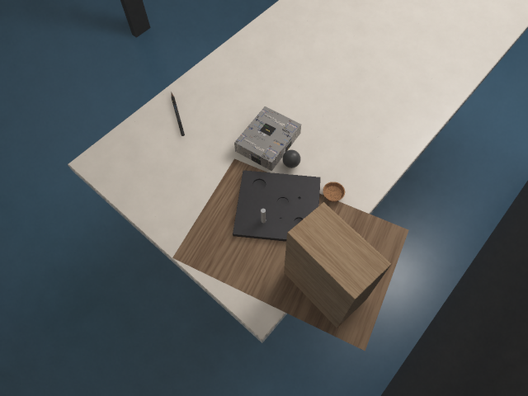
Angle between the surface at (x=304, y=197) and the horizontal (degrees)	1
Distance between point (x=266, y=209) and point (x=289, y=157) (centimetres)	13.5
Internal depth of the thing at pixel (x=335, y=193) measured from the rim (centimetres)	1.0
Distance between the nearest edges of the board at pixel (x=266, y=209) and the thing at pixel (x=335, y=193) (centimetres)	0.7
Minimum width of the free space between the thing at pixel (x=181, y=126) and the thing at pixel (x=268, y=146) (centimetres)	13.6
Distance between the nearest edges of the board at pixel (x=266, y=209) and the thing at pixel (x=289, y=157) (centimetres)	1.6
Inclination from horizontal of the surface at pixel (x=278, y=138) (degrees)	0
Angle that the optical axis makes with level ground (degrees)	61
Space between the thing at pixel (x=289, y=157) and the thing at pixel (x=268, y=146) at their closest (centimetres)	0.6
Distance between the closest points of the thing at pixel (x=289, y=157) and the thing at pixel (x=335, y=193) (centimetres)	7.9
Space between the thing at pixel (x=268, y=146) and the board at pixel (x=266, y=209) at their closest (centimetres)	1.0
